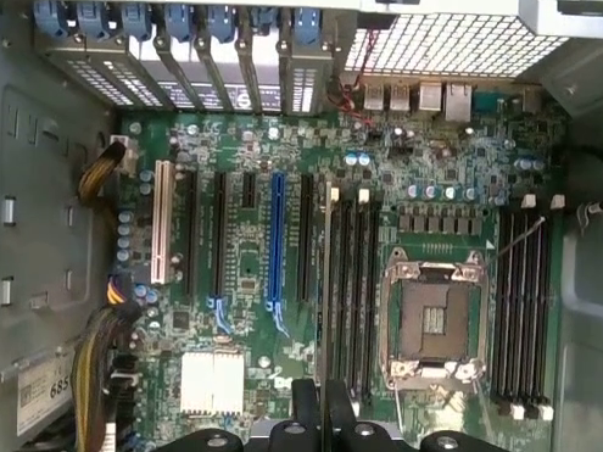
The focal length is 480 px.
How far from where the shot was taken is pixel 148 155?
34.4 centimetres

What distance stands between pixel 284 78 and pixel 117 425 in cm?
25.4

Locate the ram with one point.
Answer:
[325, 269]

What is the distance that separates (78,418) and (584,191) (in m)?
0.35

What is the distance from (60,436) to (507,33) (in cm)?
33.0

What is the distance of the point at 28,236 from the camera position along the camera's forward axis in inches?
9.36

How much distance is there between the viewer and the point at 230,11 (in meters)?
0.21

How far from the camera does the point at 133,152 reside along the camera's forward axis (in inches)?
13.31

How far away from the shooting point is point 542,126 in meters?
0.35

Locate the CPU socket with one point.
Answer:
(429, 319)

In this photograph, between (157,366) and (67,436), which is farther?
(157,366)

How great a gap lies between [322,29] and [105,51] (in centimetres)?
10.8

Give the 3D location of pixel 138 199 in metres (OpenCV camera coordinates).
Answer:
(-0.117, -0.019, 0.341)

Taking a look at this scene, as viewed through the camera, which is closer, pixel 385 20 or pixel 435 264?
pixel 385 20

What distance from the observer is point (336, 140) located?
1.143 ft

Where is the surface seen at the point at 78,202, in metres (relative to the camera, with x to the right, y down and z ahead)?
(-0.139, -0.014, 0.293)

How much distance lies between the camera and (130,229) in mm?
339

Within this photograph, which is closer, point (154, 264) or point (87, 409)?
point (87, 409)

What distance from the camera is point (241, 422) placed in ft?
1.10
